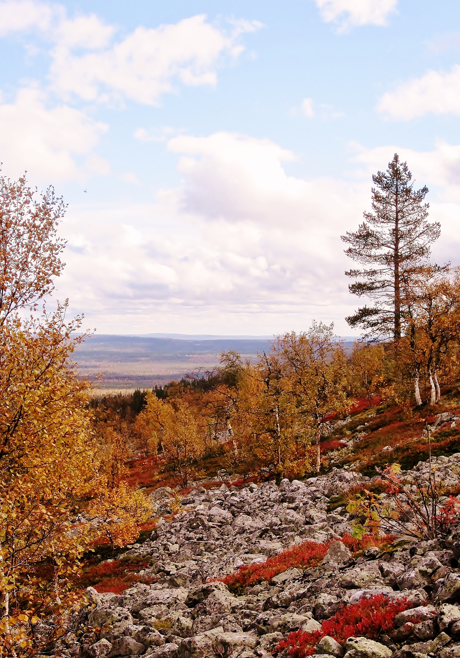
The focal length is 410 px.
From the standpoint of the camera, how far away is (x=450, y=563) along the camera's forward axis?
9.19 meters

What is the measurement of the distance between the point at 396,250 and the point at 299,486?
3008 centimetres

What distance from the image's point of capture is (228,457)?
44.7m

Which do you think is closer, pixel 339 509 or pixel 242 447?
pixel 339 509

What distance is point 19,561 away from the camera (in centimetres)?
1166

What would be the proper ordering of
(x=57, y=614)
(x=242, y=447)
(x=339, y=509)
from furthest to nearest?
(x=242, y=447) > (x=339, y=509) > (x=57, y=614)

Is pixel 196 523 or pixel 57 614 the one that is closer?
pixel 57 614

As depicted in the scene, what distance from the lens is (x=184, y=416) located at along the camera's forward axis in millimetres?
48094

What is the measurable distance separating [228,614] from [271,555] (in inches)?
232

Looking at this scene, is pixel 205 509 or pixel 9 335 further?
pixel 205 509

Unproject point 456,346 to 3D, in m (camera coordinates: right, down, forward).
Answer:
(19.65, 1.54, 35.69)

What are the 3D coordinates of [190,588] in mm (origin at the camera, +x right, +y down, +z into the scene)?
(-1544, 10059, 15945)

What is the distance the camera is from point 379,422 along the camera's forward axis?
1442 inches

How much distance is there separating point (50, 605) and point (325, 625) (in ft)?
35.2

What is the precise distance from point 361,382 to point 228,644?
59047 mm

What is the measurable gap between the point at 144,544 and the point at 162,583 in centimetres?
969

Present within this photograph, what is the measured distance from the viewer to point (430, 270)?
3484 cm

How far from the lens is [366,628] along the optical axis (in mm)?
8141

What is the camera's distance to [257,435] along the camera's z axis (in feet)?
109

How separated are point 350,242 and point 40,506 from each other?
44335 mm

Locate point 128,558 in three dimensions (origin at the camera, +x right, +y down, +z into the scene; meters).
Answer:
(-6.14, 13.80, 24.75)

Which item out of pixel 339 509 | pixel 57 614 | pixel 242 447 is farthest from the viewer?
pixel 242 447

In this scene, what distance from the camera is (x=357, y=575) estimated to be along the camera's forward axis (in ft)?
35.0
